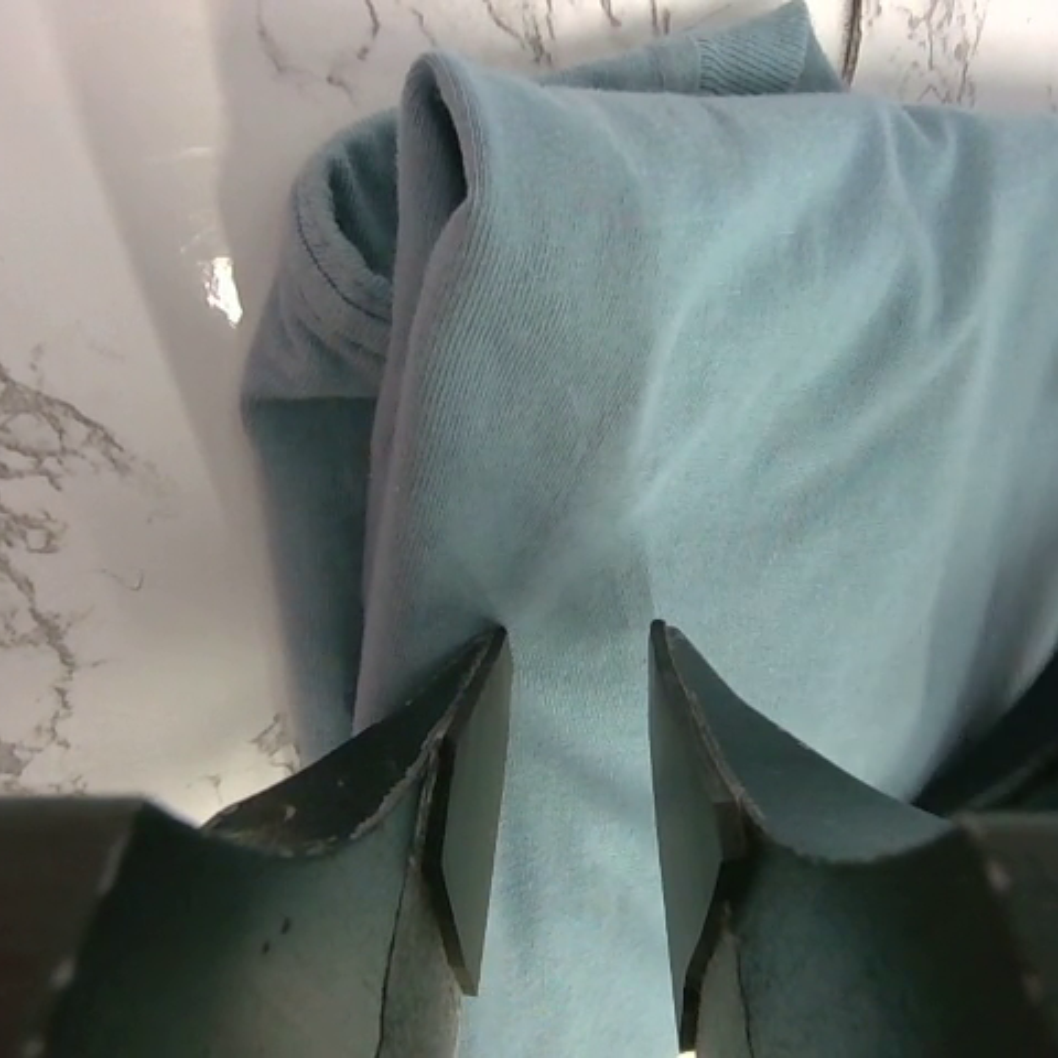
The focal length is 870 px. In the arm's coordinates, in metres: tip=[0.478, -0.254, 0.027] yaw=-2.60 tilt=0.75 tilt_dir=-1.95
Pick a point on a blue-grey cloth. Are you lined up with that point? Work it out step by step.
Blue-grey cloth: pixel (761, 358)
Spot straight below the gripper: (571, 641)
Offset right in the image ~ 0.031 m
Offset up in the image ~ 0.047 m
Image right, in the arm's axes = (cos(yaw), sin(yaw)) = (cos(-2.60), sin(-2.60)) = (-0.857, -0.516)
Image up, in the arm's axes = (-sin(yaw), cos(yaw)) = (0.516, -0.857)
Move = offset right * image right + offset up * image up = 0.031 * (-0.857, -0.516) + 0.047 * (0.516, -0.857) = (-0.002, -0.056) m
Target = tip + move = (0.478, -0.254) + (-0.002, -0.056) = (0.476, -0.310) m
Length of the move = sqrt((-0.002)**2 + (-0.056)**2) = 0.056 m
Lined up (within 0.02 m)? 0.056 >= 0.02, so no
